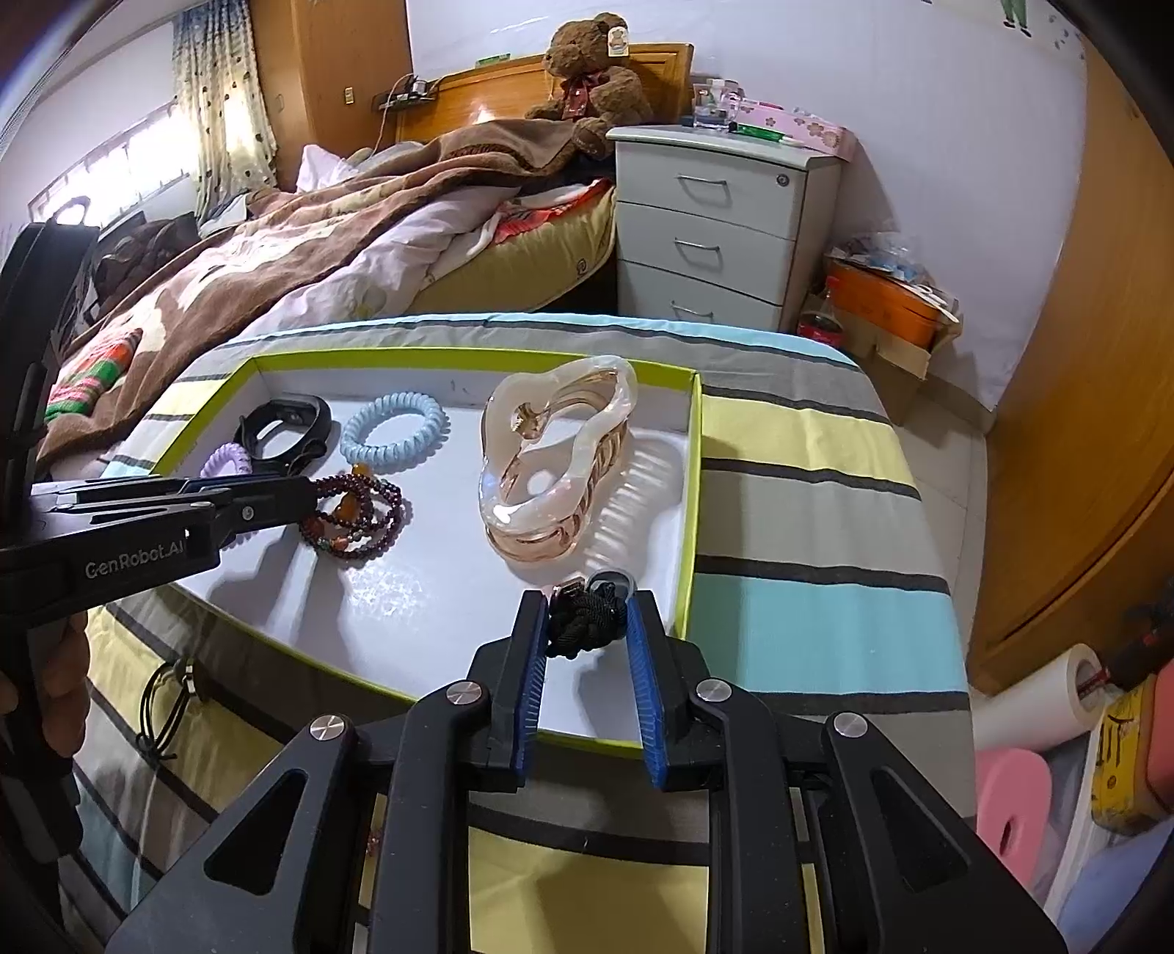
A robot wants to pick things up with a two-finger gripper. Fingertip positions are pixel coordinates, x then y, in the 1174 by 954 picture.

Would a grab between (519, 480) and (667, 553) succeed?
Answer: No

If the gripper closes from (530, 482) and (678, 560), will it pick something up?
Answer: No

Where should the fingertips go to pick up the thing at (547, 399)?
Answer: [[463, 517], [654, 412]]

